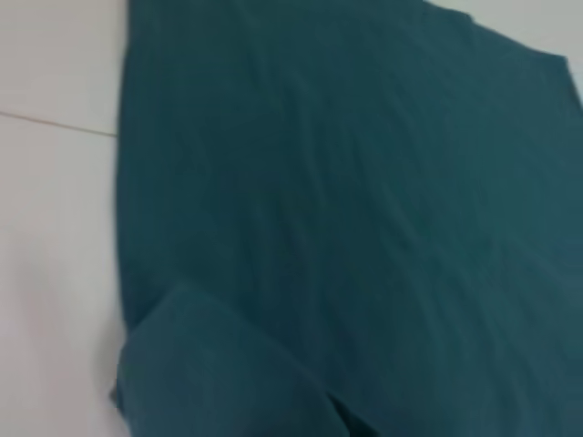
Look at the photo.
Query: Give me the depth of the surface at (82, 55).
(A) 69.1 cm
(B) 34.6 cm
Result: B
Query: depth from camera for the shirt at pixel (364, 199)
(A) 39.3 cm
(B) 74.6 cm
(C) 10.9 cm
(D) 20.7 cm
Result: A
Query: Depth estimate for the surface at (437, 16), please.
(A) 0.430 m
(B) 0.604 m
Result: B
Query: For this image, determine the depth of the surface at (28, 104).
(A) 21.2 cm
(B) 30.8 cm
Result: B
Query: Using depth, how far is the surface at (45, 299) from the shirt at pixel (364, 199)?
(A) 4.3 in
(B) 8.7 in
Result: B
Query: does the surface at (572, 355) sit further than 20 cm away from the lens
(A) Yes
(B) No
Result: A
